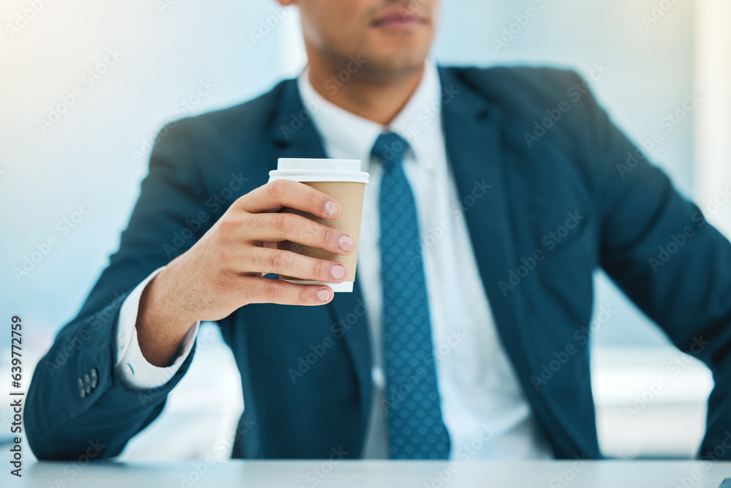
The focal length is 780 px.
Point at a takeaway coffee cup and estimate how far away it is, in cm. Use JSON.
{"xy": [342, 192], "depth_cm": 61.2}
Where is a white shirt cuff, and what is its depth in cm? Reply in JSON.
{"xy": [132, 351], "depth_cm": 74.4}
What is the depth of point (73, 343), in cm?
79.4
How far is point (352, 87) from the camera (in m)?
1.038
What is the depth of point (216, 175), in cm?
97.6
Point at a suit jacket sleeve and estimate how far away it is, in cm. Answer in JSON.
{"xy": [101, 313], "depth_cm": 78.0}
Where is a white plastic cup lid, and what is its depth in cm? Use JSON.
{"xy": [319, 170], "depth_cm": 60.6}
